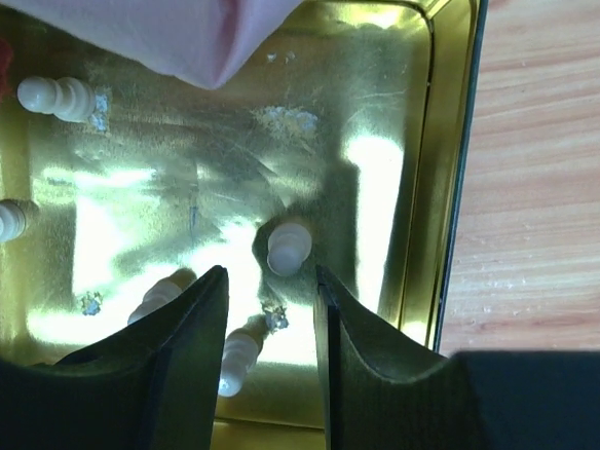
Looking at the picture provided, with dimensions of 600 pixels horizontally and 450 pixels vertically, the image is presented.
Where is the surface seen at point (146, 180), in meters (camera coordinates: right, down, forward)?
(-0.060, -0.017, 0.170)

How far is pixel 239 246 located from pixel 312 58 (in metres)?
0.076

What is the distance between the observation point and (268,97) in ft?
0.530

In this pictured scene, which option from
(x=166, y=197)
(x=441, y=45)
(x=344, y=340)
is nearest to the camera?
(x=344, y=340)

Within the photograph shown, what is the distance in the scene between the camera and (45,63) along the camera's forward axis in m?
0.162

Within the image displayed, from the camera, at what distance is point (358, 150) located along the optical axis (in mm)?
165

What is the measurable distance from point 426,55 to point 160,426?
144mm

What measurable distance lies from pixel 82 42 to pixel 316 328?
5.29 inches

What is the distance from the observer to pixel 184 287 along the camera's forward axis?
17.8 centimetres

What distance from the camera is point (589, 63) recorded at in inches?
6.21

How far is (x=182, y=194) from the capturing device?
17.1 centimetres

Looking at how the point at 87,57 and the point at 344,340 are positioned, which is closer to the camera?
the point at 344,340

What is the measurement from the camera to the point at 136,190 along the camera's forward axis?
0.171 meters

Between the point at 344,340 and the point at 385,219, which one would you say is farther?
the point at 385,219

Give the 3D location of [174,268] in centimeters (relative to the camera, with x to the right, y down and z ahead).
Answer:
(-5.1, 1.8, 17.7)

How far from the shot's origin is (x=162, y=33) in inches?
3.06

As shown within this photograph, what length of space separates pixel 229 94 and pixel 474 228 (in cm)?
10.6

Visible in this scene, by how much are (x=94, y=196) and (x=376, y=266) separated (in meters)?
0.115

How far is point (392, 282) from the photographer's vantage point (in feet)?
0.572

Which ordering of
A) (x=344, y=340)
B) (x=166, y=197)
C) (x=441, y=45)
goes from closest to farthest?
(x=344, y=340)
(x=441, y=45)
(x=166, y=197)

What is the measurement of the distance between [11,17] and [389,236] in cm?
16.3

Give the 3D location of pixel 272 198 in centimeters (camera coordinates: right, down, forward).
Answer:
(-1.1, -1.0, 17.0)
